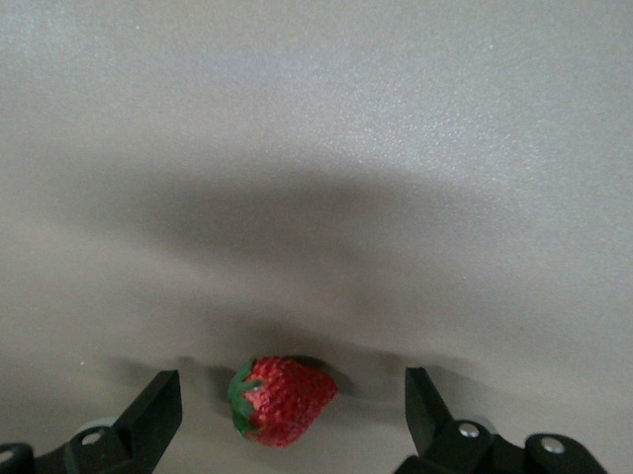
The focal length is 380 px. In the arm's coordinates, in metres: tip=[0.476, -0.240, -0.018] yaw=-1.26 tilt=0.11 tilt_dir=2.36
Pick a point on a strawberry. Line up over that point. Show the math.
Strawberry: at (278, 395)
Where the gripper would land: (293, 377)
Offset right in the image ≈ -0.002 m
Offset up in the image ≈ 0.008 m, ignoring height (the point only appears below the landing spot because of the viewpoint)
Image right, in the arm's axes = (cos(yaw), sin(yaw)) = (cos(-1.26), sin(-1.26)) = (0.306, -0.952)
Image up, in the arm's axes = (-sin(yaw), cos(yaw)) = (0.952, 0.306)
Move = offset right × image right + offset up × image up = -0.002 × (0.306, -0.952) + 0.008 × (0.952, 0.306) = (0.007, 0.004) m
Goal = tip + move = (0.476, -0.240) + (0.007, 0.004) = (0.483, -0.236) m
Length of the move = √(0.007² + 0.004²) = 0.008 m
Lined up before moving (within 0.02 m)? 0.008 < 0.02, so yes
